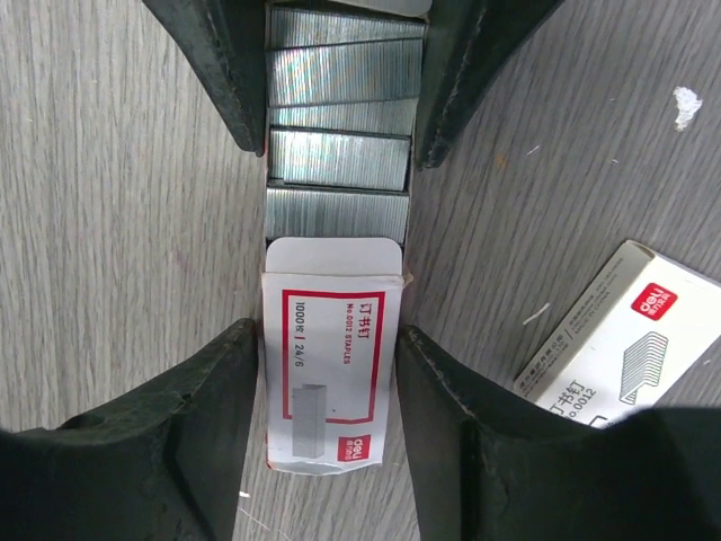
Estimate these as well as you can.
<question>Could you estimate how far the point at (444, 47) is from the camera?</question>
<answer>8.6 centimeters.</answer>
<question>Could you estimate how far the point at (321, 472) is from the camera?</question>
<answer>15.0 centimeters.</answer>
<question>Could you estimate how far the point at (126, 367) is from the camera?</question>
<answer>15.6 centimeters.</answer>
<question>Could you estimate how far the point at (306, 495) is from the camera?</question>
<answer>17.9 centimeters.</answer>
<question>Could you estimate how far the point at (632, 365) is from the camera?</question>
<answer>13.5 centimeters.</answer>
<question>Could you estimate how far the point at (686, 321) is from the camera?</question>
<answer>13.0 centimeters.</answer>
